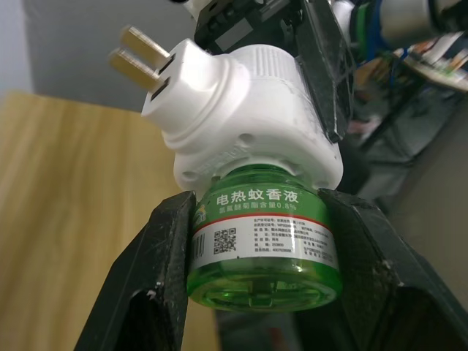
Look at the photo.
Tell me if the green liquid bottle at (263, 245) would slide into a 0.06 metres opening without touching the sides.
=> Yes
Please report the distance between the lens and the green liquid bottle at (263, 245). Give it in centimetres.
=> It's about 6.5 centimetres away.
